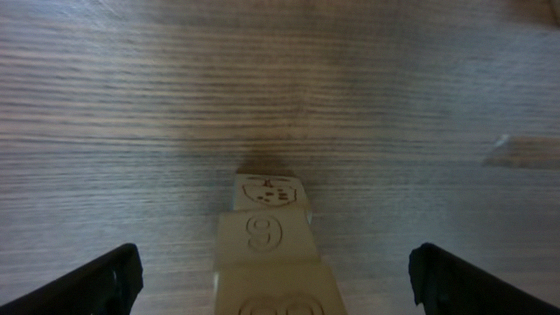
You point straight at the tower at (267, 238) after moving 0.3 cm left and 1.0 cm up.
